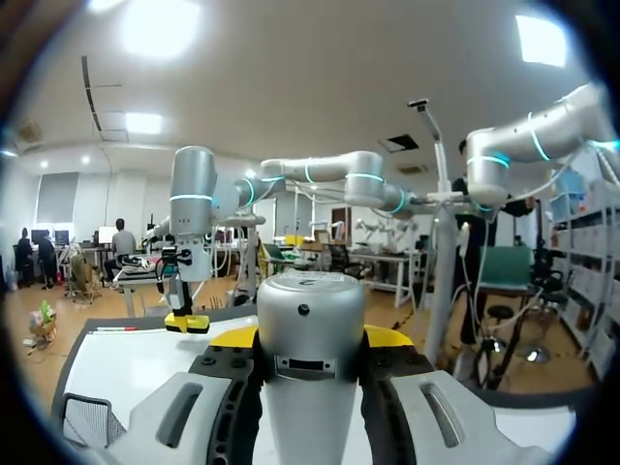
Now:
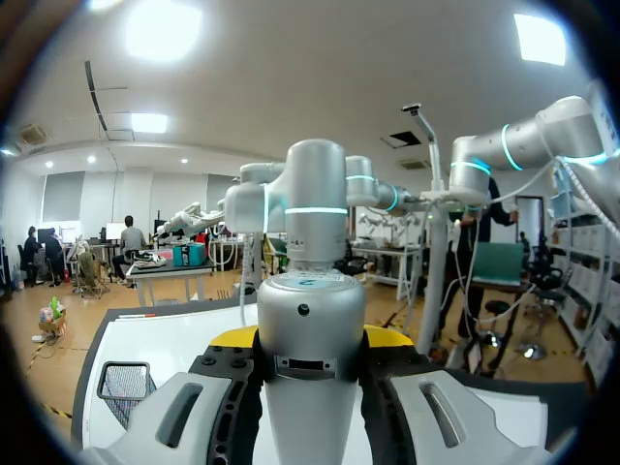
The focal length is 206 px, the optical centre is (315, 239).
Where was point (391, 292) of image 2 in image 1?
[390, 298]
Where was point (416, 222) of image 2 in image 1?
[414, 227]
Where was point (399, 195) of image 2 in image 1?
[406, 196]
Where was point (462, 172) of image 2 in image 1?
[482, 168]
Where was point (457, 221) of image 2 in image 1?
[465, 224]
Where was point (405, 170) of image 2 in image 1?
[403, 175]
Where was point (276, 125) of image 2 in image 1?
[272, 128]
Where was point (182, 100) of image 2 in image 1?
[177, 100]
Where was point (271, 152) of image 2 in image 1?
[267, 156]
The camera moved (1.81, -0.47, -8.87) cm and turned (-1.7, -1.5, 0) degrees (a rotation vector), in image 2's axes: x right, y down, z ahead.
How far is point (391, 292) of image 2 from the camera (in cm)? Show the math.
Match in image 1: (390, 298)
Lens distortion: too large to triangulate
Depth: about 330.6 cm
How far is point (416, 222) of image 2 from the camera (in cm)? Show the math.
Match in image 1: (414, 227)
Lens distortion: too large to triangulate
Depth: about 332.5 cm
